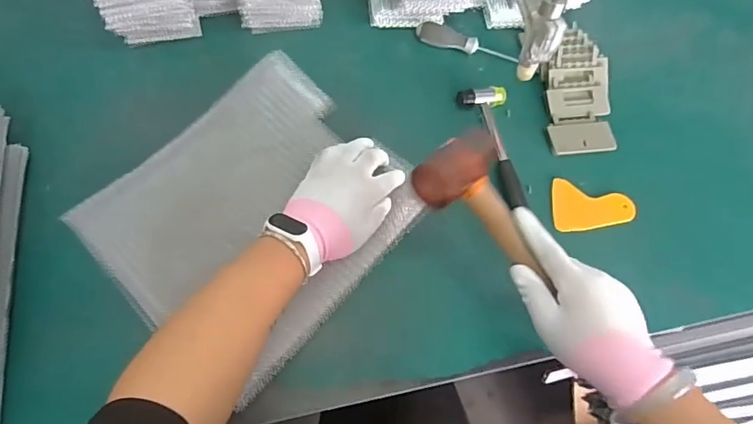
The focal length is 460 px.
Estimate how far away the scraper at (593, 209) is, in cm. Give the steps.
Opposite edges: (550, 194), (636, 216)
Physical size ~ 10.9 cm
Apparent size = sqrt((636 - 550)**2 + (216 - 194)**2) = 89 px
Depth = focal length * physical size / apparent size = 460 * 10.9 / 89 = 56.3 cm
